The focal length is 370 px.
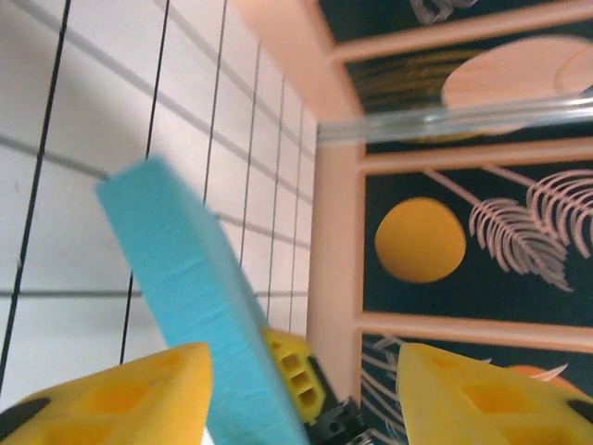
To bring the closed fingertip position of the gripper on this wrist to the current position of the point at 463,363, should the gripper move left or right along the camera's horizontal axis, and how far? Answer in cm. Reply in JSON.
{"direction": "right", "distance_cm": 3.4}

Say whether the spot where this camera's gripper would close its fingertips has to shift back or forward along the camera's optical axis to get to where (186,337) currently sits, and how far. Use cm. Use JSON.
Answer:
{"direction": "forward", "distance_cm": 5.2}

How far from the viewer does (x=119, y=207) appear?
14.1 cm

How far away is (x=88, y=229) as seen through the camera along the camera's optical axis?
300 mm

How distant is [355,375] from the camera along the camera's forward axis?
0.77m

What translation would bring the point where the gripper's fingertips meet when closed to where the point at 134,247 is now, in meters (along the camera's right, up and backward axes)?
(-0.064, 0.025, -0.048)

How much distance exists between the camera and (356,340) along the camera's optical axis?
779 mm

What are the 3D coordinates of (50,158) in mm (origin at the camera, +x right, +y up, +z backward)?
(-182, 49, -271)

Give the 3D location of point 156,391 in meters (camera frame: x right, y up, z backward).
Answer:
(-0.025, -0.031, -0.067)

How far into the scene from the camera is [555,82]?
0.65 metres

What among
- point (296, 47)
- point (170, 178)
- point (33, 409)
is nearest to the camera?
point (33, 409)

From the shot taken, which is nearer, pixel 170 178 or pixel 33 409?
pixel 33 409

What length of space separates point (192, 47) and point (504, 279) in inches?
26.67

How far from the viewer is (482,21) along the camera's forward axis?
51.8 centimetres

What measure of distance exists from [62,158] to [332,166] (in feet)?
2.15

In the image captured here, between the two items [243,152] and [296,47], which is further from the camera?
[296,47]

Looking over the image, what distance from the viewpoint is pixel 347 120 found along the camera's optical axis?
0.83 m

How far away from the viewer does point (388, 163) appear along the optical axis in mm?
827

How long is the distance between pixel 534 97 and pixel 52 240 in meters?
0.82

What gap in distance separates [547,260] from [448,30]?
463mm

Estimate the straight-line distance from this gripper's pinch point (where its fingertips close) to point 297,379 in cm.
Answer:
15.3

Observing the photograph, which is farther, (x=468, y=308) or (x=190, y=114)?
(x=468, y=308)

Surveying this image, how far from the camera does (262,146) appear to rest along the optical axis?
598 millimetres

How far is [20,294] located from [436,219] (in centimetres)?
71.8

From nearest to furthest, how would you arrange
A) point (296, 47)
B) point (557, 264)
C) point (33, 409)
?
point (33, 409) → point (296, 47) → point (557, 264)

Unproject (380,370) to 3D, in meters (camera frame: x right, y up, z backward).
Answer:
(0.177, -0.301, -0.755)

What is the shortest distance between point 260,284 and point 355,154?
0.42m
